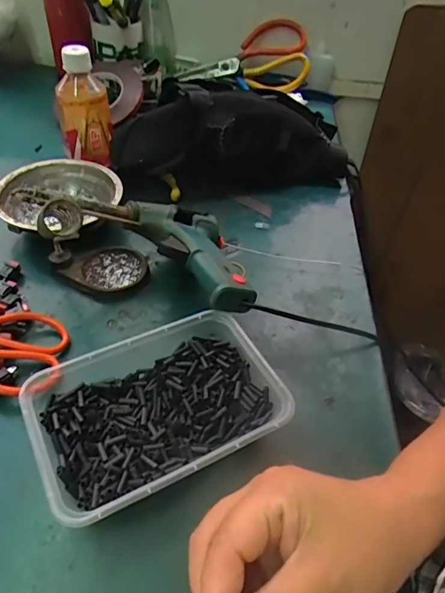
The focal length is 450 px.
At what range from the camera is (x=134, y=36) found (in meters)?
0.673

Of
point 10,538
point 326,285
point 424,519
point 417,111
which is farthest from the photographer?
point 417,111

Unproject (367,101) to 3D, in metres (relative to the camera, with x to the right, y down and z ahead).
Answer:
(0.228, -0.306, 0.703)

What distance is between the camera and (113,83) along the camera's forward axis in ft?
2.146

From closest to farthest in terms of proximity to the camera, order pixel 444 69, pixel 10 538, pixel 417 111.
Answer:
1. pixel 10 538
2. pixel 444 69
3. pixel 417 111

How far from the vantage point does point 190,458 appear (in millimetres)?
301

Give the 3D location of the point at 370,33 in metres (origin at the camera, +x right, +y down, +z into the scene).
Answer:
(0.215, -0.381, 0.650)

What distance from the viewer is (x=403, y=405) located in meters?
0.989

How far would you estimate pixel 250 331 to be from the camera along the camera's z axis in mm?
400

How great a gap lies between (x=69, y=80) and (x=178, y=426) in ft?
1.333

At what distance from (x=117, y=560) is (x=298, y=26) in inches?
27.02

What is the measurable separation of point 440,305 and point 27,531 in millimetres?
892

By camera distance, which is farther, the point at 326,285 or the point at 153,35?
the point at 153,35

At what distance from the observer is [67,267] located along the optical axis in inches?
16.87

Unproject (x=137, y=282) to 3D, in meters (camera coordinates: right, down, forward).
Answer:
(-0.082, -0.013, 0.434)

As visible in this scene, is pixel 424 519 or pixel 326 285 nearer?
pixel 424 519

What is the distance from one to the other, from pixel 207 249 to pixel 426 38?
1.359ft

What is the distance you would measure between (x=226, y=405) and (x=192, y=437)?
33 mm

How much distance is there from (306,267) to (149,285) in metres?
0.161

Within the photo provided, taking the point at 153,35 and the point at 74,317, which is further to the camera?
the point at 153,35

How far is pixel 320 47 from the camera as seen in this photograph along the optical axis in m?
0.653

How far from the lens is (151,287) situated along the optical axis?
436 mm

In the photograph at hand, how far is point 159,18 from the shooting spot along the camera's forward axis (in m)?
0.701
